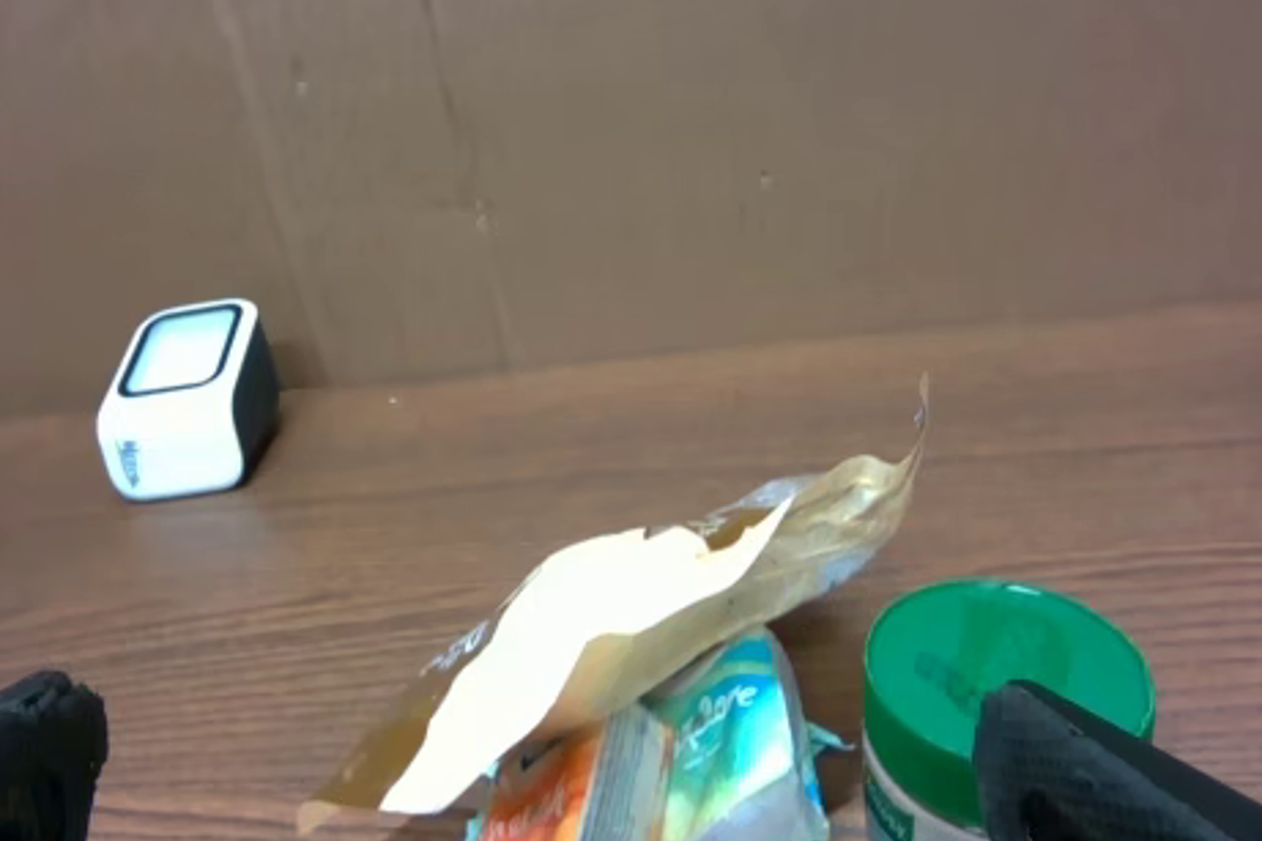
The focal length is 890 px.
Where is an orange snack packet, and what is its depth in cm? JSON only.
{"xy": [568, 836], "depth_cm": 20.9}
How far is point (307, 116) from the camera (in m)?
0.60
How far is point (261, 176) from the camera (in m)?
0.63
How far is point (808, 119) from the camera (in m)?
0.55
